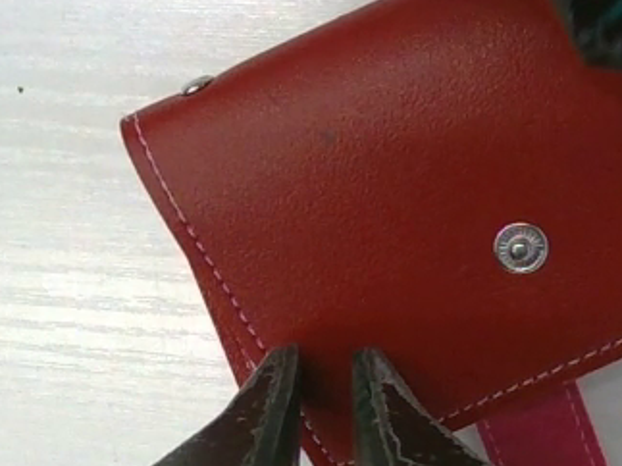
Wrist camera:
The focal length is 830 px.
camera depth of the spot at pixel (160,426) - 0.170 m
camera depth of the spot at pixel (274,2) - 0.161 m
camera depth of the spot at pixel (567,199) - 0.140 m
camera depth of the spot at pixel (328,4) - 0.160 m
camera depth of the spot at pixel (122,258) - 0.169 m
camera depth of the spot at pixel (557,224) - 0.141 m
